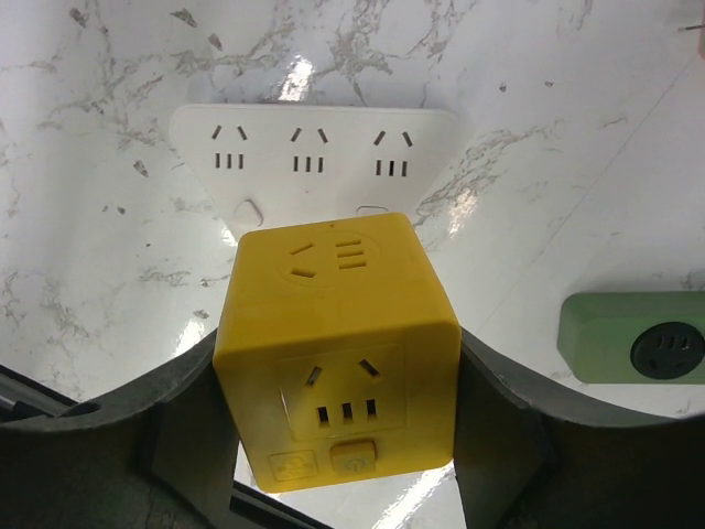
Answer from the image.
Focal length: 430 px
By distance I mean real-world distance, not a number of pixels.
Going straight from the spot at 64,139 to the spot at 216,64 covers 0.11 meters.
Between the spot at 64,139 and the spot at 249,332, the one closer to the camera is the spot at 249,332.
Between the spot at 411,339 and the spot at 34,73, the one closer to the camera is the spot at 411,339.
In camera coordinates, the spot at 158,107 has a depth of 0.25 meters.
